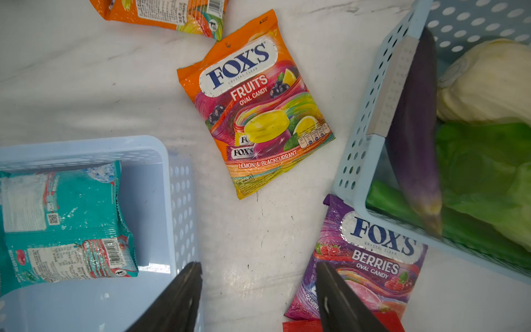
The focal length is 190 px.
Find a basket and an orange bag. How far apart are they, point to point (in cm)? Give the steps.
Basket: at (102, 305), depth ≈ 23.4 cm
Orange bag: at (192, 16), depth ≈ 21.2 cm
Gap across the image ≈ 34.5 cm
Depth gap = 23.4 − 21.2 = 2.2 cm
Straight-line distance = √(gap across the image² + depth gap²) = √(34.5² + 2.2²) = 34.6 cm
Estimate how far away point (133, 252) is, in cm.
22.2
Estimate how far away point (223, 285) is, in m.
0.24
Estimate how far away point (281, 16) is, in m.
0.23
